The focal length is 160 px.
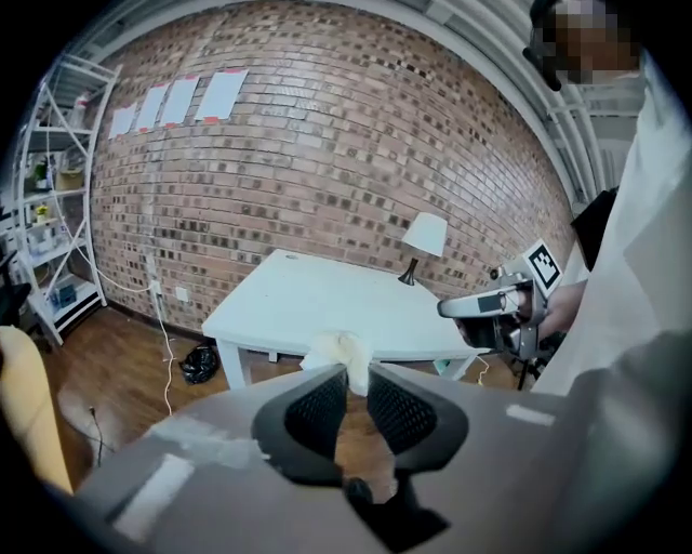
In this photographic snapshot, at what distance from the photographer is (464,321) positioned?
8.48 inches

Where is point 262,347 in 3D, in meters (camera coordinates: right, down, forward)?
(-0.172, 0.123, 0.282)

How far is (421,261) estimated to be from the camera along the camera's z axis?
0.953m

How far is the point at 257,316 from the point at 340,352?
281mm

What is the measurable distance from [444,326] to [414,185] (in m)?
0.713

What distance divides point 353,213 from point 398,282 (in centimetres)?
41.6

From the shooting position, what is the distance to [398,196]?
0.772 m

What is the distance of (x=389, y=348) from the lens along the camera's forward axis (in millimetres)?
346

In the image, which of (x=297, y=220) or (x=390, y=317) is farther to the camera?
(x=297, y=220)

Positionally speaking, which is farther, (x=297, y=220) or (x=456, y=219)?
(x=456, y=219)

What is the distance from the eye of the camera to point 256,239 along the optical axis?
0.745 m

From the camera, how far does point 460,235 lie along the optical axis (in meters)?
0.922

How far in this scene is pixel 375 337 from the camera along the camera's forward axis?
0.372m

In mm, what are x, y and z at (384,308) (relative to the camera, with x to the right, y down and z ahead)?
(106, 79, 512)

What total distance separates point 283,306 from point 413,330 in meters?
0.355

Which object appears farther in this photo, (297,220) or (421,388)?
(297,220)

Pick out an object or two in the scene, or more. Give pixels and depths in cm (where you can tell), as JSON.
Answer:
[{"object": "lamp", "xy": [424, 233], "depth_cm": 69.6}, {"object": "metal shelf", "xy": [67, 194]}, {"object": "crumpled white tissue", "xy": [338, 353], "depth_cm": 11.1}, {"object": "white table", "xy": [315, 298], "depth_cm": 45.6}, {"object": "black bag", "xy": [200, 363]}]

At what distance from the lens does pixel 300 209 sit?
72.7 centimetres
